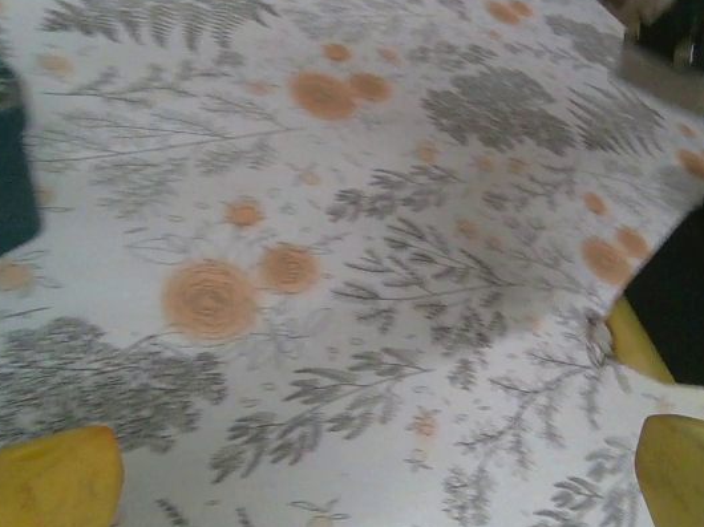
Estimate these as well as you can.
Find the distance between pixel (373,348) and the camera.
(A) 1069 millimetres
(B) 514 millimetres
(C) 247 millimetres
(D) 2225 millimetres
C
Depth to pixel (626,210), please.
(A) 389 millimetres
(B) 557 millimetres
A
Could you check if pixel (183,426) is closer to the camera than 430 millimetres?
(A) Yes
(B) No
A
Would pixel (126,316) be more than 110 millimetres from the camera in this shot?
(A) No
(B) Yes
B
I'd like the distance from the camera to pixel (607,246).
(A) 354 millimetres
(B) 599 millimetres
A
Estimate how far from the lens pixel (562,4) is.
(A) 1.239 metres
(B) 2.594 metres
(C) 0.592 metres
C
